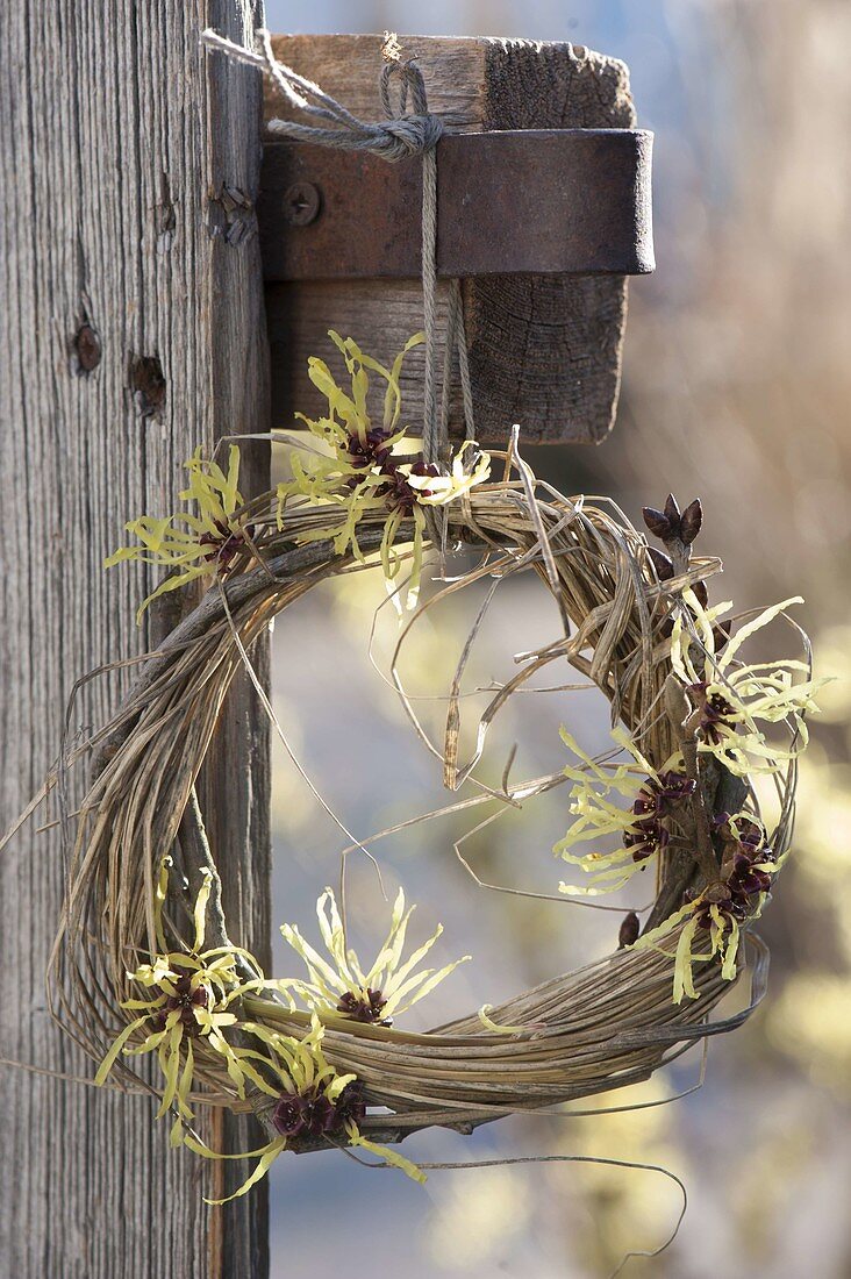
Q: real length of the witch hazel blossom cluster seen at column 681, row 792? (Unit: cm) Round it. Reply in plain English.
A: Estimated 9 centimetres.
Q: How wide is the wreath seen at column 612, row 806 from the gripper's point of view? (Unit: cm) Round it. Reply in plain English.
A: Around 15 centimetres across.
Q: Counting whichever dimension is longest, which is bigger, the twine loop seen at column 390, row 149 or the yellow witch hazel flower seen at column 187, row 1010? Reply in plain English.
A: It'd be the twine loop.
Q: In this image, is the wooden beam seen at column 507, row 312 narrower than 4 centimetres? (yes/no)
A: No.
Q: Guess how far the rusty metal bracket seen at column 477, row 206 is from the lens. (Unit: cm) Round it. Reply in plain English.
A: 39 centimetres from the camera.
